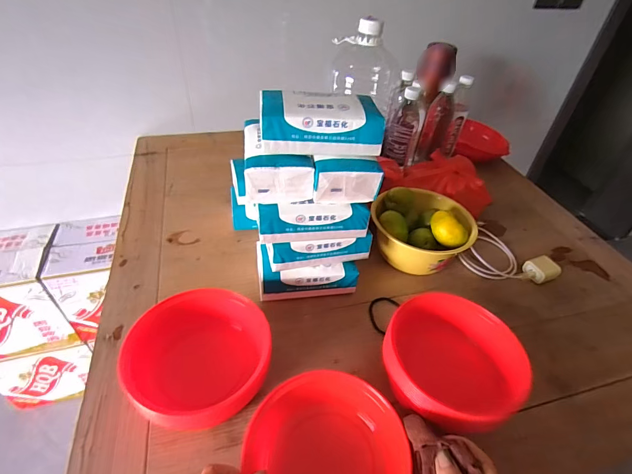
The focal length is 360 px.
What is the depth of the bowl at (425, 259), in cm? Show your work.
Edges: (375, 230), (478, 230)
Real span ≈ 19.0 cm
Span in the image = 478 - 375 = 103 px
Distance from the camera = focal length × real span / span in the image = 360 × 19.0 / 103 = 66.4 cm
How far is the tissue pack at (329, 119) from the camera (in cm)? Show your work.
Edges: (259, 121), (385, 127)
Real span ≈ 16.9 cm
Span in the image = √((385 - 259)² + (127 - 121)²) = 126 px
Distance from the camera = focal length × real span / span in the image = 360 × 16.9 / 126 = 48.3 cm
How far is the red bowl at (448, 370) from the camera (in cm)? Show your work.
Edges: (383, 362), (530, 362)
Real span ≈ 18.8 cm
Span in the image = 530 - 383 = 147 px
Distance from the camera = focal length × real span / span in the image = 360 × 18.8 / 147 = 46.0 cm
